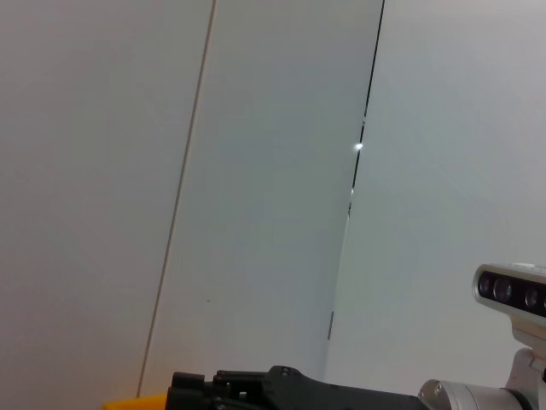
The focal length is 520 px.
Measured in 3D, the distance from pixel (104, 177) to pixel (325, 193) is 16.0 in.
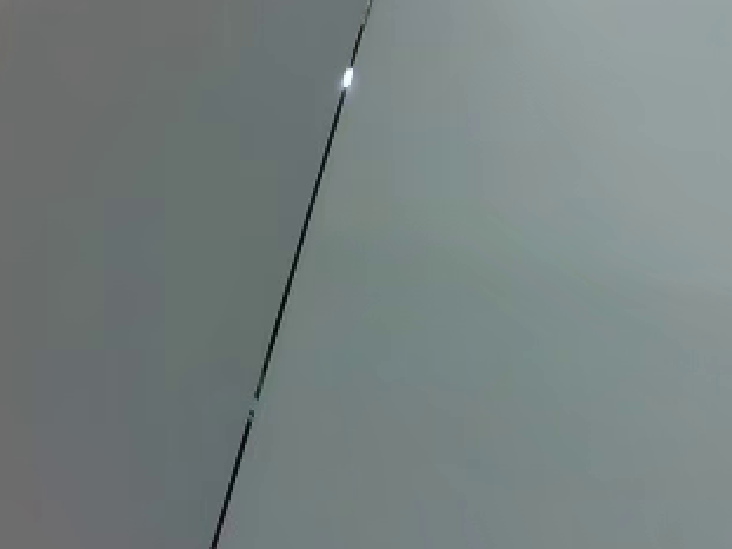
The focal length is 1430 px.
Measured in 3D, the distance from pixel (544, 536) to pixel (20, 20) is 17.5 in.
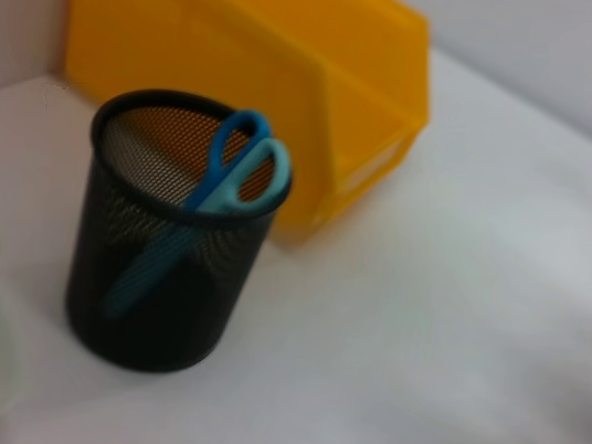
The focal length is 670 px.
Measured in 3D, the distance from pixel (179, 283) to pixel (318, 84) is 6.2 in.
